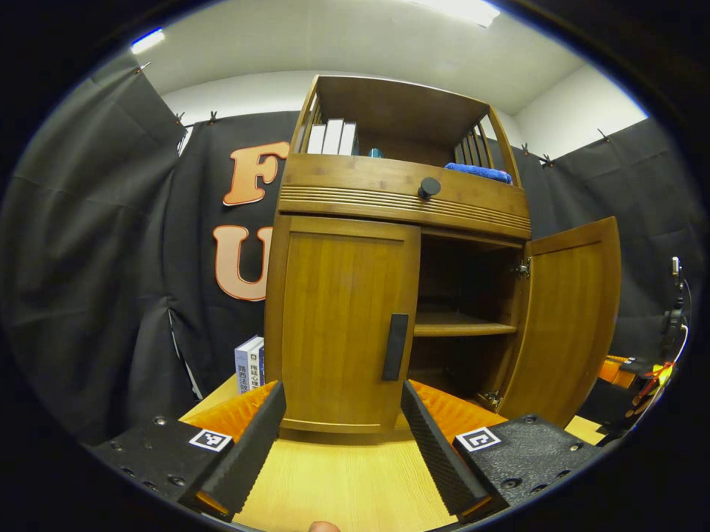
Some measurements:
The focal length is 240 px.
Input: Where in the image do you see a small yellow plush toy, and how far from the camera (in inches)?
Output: not visible
Input: Locate the blue cloth and estimate the distance from the camera (inches).
Output: (479, 172), 18 inches
Input: Please report the distance between the lens and the shoe cabinet at (392, 258). Round it.
Output: 17 inches
Input: Give the pixel coordinates of the round dark knob.
Output: (429, 187)
Input: Where in the image can you see an inner shelf?
Output: (462, 325)
